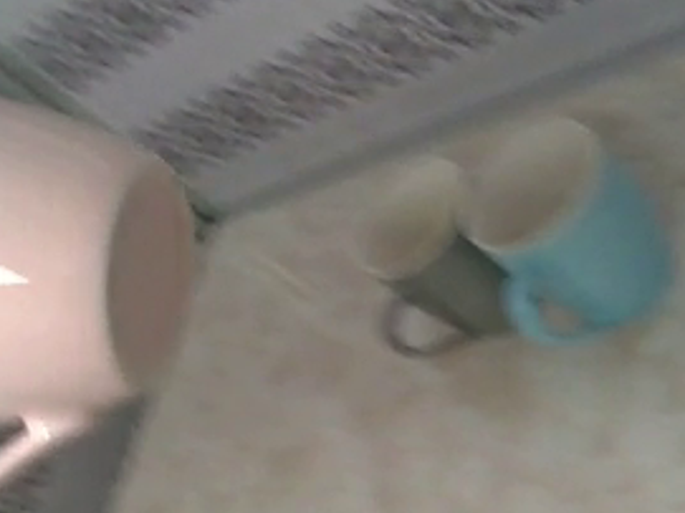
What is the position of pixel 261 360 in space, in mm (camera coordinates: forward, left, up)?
(807, 65, -85)

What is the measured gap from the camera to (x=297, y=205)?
2.974ft

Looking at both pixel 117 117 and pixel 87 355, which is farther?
pixel 117 117

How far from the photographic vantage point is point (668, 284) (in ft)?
1.823

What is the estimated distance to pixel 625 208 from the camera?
51.8cm

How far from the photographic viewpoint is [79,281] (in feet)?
0.662

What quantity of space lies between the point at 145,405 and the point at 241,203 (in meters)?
0.224

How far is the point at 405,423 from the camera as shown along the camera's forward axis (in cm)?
64.6

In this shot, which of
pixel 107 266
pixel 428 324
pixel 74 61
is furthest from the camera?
pixel 74 61

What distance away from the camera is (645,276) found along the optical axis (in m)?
0.538

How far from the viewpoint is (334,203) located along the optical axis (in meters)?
0.862

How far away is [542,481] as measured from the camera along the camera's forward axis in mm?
541

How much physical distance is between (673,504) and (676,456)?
0.026 metres

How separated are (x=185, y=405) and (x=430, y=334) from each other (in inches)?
10.61

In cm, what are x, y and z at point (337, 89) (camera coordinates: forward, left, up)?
(84.8, 0.3, 13.7)

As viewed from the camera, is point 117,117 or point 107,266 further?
point 117,117

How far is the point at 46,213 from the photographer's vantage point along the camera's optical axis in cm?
20.3

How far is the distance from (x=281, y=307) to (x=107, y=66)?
270 millimetres

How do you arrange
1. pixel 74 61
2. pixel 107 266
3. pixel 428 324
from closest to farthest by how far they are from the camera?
1. pixel 107 266
2. pixel 428 324
3. pixel 74 61

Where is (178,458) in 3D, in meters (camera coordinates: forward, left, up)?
(0.814, 0.135, -0.167)

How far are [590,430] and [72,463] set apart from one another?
53.2 centimetres

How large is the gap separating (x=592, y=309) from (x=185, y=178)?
0.572 meters
